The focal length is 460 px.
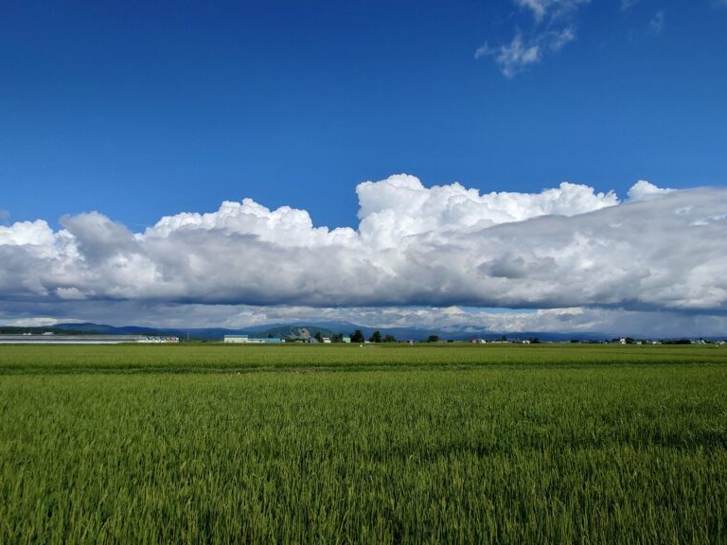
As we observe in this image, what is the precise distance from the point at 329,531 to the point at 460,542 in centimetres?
104

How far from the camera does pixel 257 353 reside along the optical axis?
196 ft

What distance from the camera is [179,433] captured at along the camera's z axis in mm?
8231

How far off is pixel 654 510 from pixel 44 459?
743cm

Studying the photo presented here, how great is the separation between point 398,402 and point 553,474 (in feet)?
23.7

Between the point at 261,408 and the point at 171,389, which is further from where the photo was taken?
the point at 171,389

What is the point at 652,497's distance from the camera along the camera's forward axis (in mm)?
4835

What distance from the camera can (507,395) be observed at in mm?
14485

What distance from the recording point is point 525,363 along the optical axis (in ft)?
136

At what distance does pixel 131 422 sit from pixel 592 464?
8466 millimetres

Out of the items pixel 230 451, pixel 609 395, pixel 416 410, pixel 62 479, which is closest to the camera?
pixel 62 479

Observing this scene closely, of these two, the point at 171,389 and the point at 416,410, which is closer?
the point at 416,410

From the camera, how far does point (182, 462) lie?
619 cm

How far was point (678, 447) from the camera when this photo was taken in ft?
25.3

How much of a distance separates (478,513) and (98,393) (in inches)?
594

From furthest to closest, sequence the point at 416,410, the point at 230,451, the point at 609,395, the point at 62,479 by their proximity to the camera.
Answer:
the point at 609,395 → the point at 416,410 → the point at 230,451 → the point at 62,479

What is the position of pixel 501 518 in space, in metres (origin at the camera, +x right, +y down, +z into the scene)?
(1.22, 2.19, 4.09)

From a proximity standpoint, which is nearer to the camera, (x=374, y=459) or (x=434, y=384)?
(x=374, y=459)

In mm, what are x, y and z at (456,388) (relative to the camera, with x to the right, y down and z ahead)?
(3350, 4216, 16651)

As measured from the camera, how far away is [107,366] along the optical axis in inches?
1345

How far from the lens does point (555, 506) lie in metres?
4.23

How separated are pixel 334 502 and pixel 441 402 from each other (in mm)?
8591

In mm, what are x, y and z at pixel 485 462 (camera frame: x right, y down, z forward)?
(1596, 2510, 6082)
